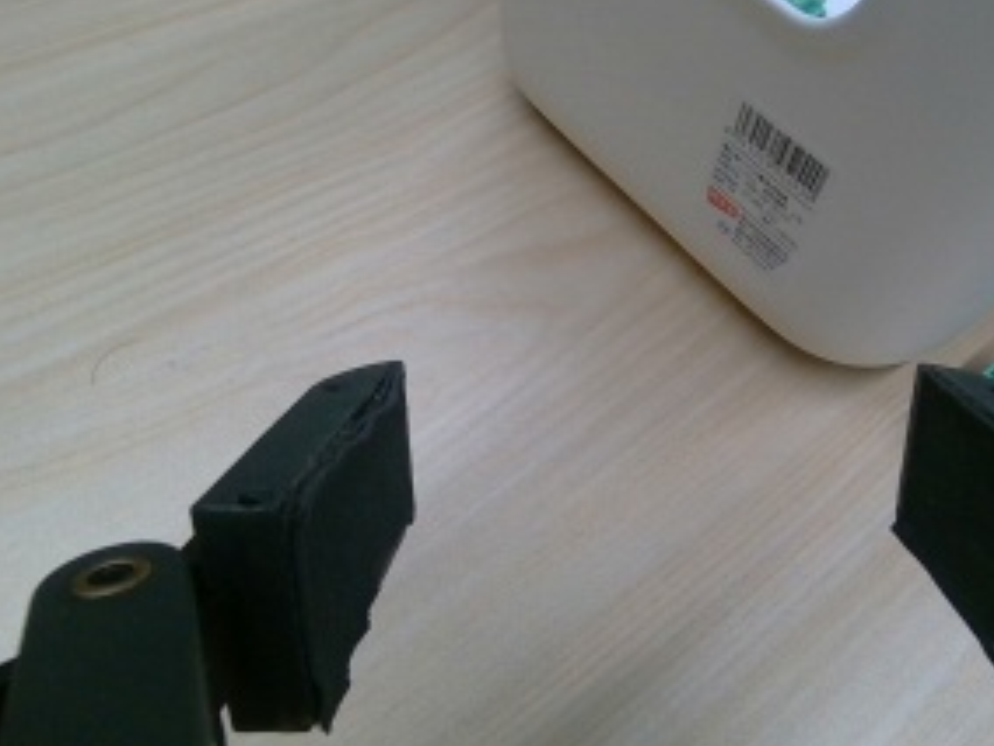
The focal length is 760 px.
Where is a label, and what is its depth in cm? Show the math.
Pixel: (768, 180)
Opposite edges: (718, 157), (804, 224)
Span in the image = sqrt((804 - 718)**2 + (224 - 157)**2) = 109 px
True span ~ 2.5 cm
Distance from the camera = focal length * true span / span in the image = 760 * 2.5 / 109 = 17.4 cm
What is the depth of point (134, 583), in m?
0.065
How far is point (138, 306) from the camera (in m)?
0.191
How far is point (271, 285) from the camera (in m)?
0.199
